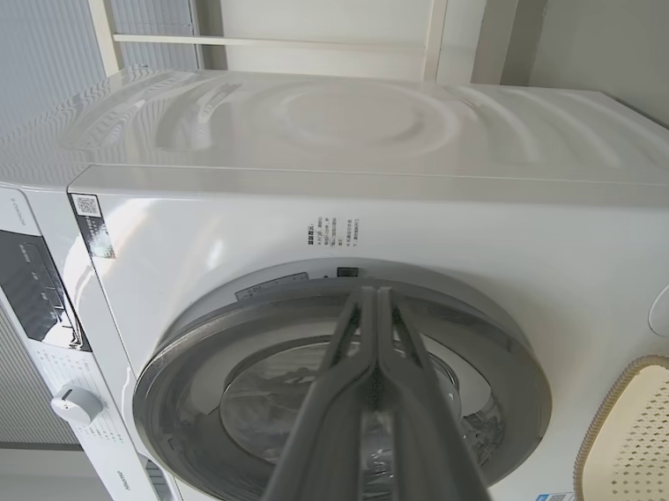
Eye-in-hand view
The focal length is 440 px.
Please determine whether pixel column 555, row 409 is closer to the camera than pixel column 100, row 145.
Nope
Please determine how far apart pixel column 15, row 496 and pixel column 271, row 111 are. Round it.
197cm
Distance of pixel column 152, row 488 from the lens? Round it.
62cm
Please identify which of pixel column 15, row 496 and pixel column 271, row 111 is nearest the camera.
Pixel column 271, row 111
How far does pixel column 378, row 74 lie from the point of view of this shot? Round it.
104cm
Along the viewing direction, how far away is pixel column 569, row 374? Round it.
45cm
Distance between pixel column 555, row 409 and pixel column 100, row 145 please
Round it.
56cm
